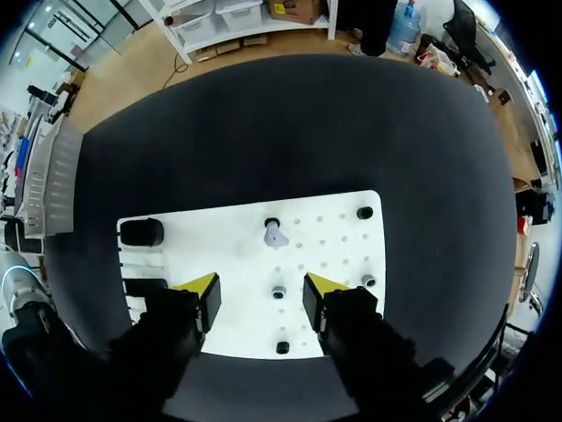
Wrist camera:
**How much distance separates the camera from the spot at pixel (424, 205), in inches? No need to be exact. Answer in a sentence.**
The spot at pixel (424, 205) lies at roughly 6 in from the camera.

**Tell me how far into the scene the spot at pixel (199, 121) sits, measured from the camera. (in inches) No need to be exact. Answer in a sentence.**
From the viewpoint of this photo, the spot at pixel (199, 121) is 7 in away.

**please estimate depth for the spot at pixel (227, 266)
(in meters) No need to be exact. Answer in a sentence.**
Measured from the camera, the spot at pixel (227, 266) is 0.16 m away.

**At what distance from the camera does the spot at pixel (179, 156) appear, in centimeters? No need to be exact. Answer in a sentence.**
Relative to the camera, the spot at pixel (179, 156) sits at a depth of 19 cm.

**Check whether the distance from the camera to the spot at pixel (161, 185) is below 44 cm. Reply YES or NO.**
YES.

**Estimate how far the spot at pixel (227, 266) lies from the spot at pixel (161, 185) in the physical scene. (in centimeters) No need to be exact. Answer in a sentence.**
The Euclidean distance from the spot at pixel (161, 185) to the spot at pixel (227, 266) measures 12 cm.

